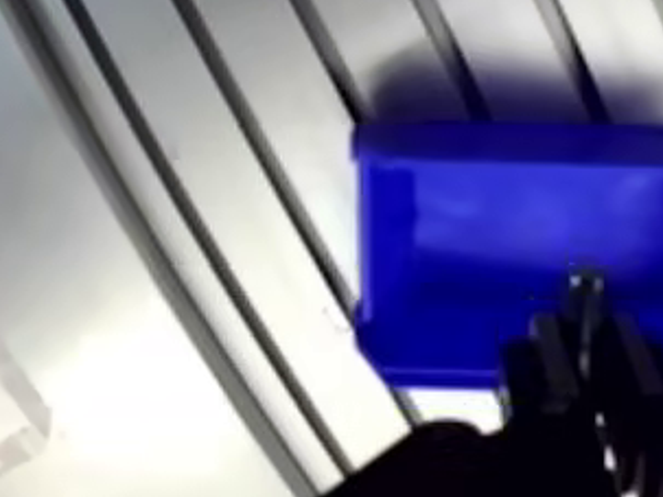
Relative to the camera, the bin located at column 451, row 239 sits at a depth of 40 centimetres.
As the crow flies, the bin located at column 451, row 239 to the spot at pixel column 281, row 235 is 8 centimetres.
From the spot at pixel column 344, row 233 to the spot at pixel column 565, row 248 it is 11 centimetres.
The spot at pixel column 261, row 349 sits 44 centimetres from the camera.
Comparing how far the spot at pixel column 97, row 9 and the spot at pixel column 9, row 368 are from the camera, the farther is the spot at pixel column 9, row 368.
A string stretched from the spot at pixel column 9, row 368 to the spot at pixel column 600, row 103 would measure 35 centimetres.
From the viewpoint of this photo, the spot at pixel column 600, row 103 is 37 centimetres away.
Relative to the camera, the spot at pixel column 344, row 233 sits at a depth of 41 centimetres.
